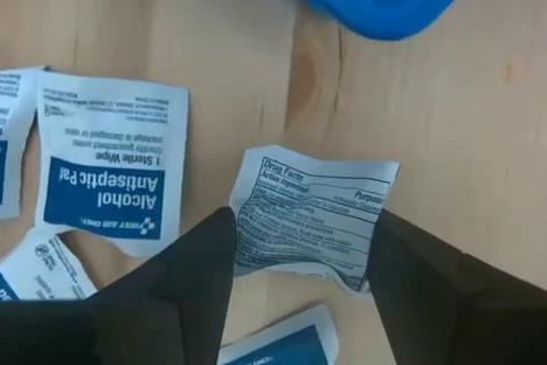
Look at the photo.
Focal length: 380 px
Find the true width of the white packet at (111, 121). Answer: roughly 1.7 inches
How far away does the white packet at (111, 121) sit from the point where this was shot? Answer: Somewhere near 4.2 inches.
